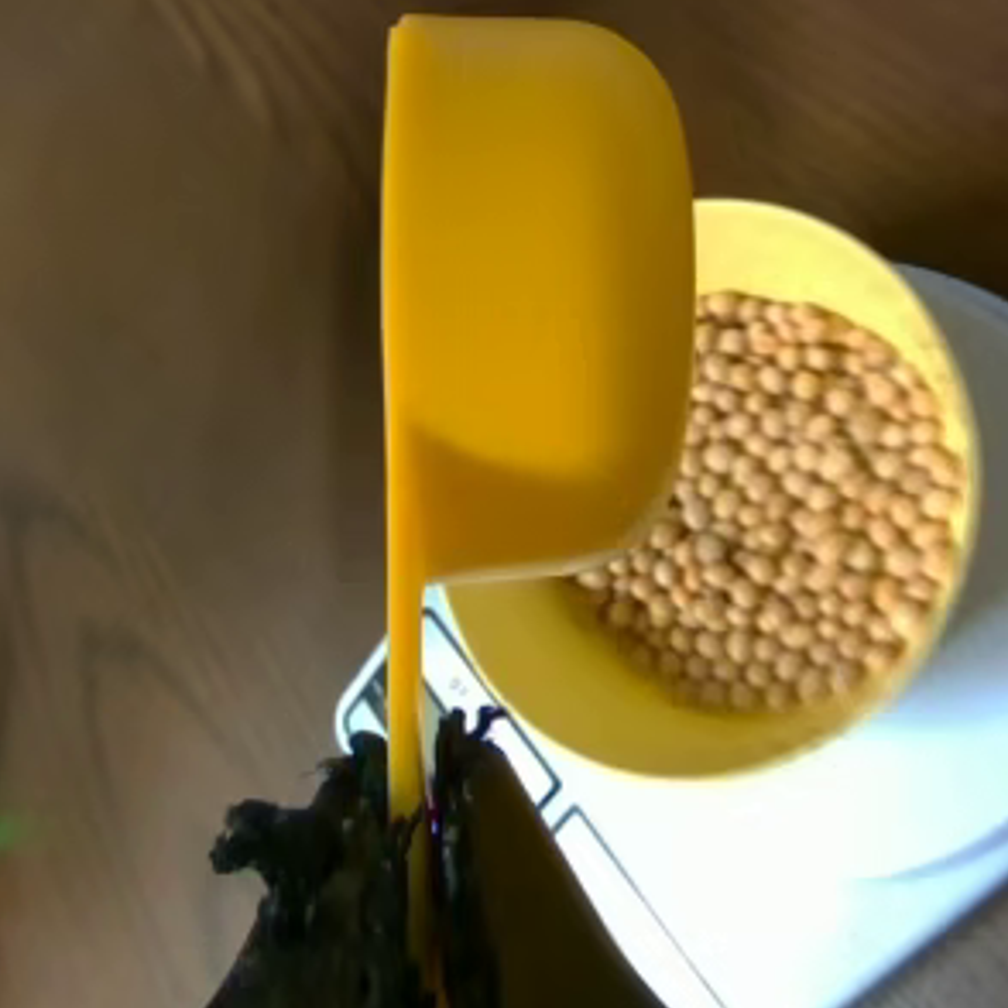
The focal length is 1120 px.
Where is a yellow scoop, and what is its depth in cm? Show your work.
Pixel: (540, 214)
Opposite edges: (389, 416), (684, 416)
Size in pixels = 684 − 389 = 295 px
True size ≈ 2.8 cm
Depth = focal length × true size ÷ size in pixels = 1120 × 2.8 ÷ 295 = 10.6 cm
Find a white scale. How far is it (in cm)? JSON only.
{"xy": [776, 882], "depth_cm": 25.7}
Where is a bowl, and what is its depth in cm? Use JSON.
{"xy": [560, 677], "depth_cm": 25.4}
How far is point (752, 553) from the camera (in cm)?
24.9
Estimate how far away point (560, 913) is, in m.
0.067
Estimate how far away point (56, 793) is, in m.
0.472
